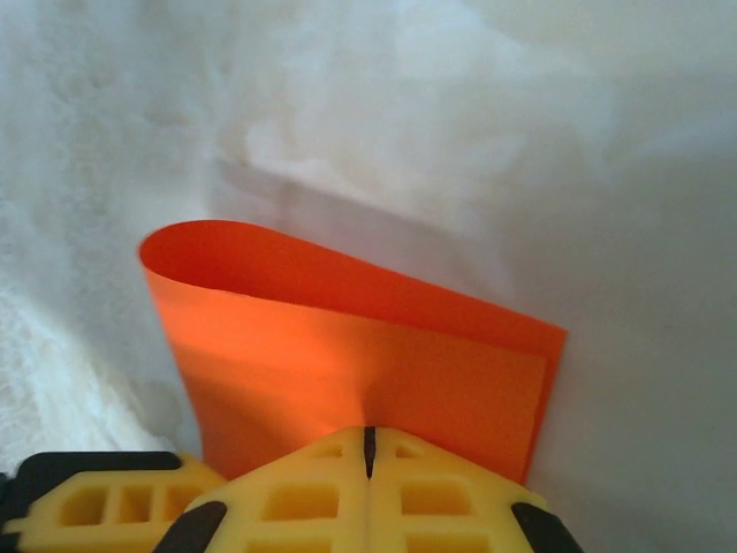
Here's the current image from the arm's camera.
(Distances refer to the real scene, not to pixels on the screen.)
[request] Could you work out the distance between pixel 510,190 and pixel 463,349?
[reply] 2.8cm.
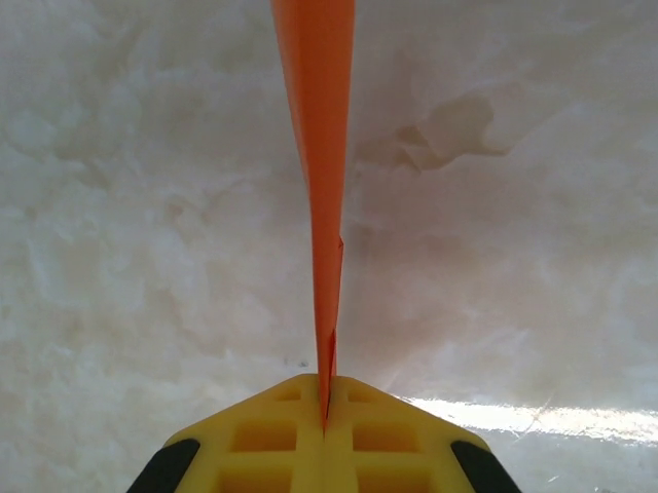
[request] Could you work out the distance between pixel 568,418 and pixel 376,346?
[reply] 8.3cm.
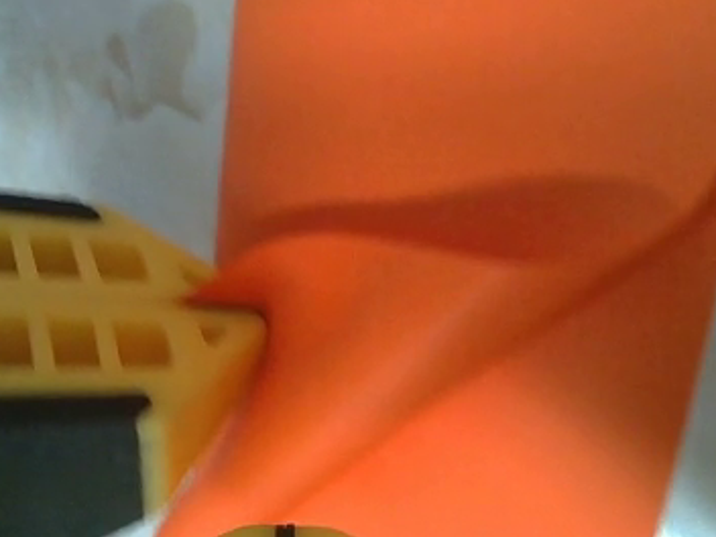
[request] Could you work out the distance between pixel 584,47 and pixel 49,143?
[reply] 16.2cm.
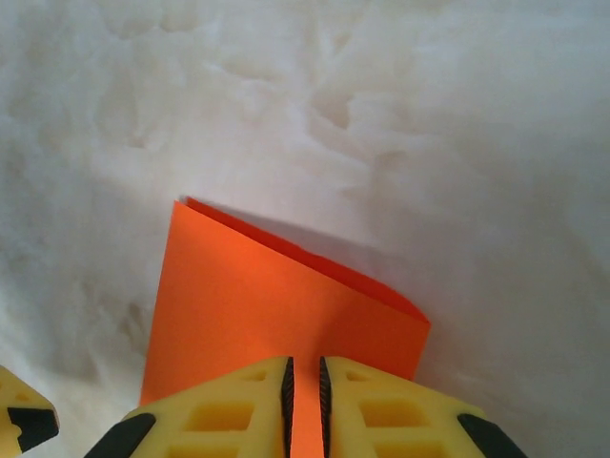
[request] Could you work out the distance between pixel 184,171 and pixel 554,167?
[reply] 11.2cm.
